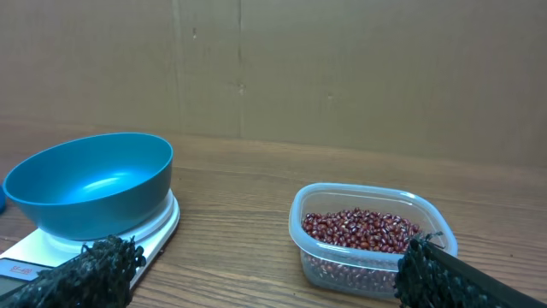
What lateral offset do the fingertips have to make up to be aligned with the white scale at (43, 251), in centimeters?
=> For the white scale at (43, 251): 24.9cm left.
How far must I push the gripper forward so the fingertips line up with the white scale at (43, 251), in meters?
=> That'd be 0.154m.
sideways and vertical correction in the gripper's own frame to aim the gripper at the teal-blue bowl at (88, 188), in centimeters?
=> Move the gripper 24.6cm left and 12.5cm down.
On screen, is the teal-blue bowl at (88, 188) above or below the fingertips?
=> In the photo, the teal-blue bowl at (88, 188) is above the fingertips.
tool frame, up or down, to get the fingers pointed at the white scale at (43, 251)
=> The gripper should go down.
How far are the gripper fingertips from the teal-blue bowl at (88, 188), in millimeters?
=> Approximately 366mm.
